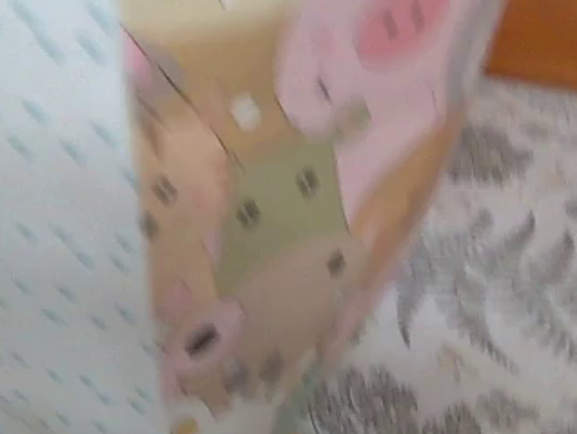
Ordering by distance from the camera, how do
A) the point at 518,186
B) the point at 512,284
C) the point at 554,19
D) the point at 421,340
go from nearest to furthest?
the point at 421,340 → the point at 512,284 → the point at 518,186 → the point at 554,19

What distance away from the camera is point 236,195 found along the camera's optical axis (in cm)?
14.6

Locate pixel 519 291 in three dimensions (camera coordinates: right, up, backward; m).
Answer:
(0.101, -0.033, -0.315)

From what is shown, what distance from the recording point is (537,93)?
0.451m

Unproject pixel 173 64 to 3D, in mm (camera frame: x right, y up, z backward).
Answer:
(-20, 26, -120)

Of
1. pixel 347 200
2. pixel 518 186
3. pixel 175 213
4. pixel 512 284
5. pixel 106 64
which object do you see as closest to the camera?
pixel 106 64

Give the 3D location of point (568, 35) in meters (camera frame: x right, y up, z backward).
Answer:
(0.183, 0.118, -0.475)

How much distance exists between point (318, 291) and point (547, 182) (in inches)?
9.24

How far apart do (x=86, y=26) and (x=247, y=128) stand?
38 millimetres

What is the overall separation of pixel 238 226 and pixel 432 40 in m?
0.061

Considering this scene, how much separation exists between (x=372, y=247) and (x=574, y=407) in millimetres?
126

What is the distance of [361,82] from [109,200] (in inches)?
2.36

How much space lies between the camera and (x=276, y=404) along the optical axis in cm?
20.0

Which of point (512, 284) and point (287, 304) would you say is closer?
point (287, 304)

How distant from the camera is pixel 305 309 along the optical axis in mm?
185

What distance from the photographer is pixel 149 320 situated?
0.146 m

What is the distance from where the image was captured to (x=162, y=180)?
0.131 m

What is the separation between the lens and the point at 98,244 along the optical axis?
13.9cm

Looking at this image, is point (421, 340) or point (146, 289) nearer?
point (146, 289)

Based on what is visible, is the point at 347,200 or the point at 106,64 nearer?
the point at 106,64

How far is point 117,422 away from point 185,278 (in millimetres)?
49

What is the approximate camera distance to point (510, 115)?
430 mm

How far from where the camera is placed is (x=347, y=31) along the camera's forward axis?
0.464 feet
